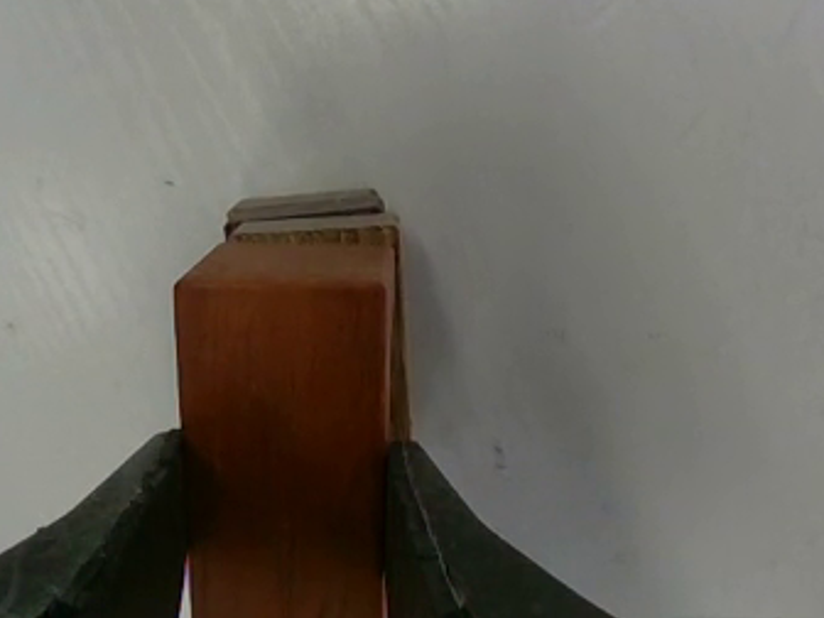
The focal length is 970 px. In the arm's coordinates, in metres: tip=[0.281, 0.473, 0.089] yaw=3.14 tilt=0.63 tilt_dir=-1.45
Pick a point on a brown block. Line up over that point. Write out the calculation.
Brown block: at (283, 324)
Spot straight below the gripper: (285, 459)
Gap right in the image ≈ 0.001 m
Gap up in the image ≈ 0.024 m
Image right, in the arm's axes = (cos(yaw), sin(yaw)) = (cos(3.14), sin(3.14)) = (-1.000, 0.002)
Image up, in the arm's axes = (-sin(yaw), cos(yaw)) = (-0.002, -1.000)
Move = gap right · image right + gap up · image up = 0.001 · (-1.000, 0.002) + 0.024 · (-0.002, -1.000) = (-0.001, -0.024) m
Target = tip + move = (0.281, 0.473) + (-0.001, -0.024) = (0.280, 0.449) m
Distance to move = √((-0.001)² + (-0.024)²) = 0.024 m
Lined up already (within 0.02 m)? 0.024 ≥ 0.02, so no
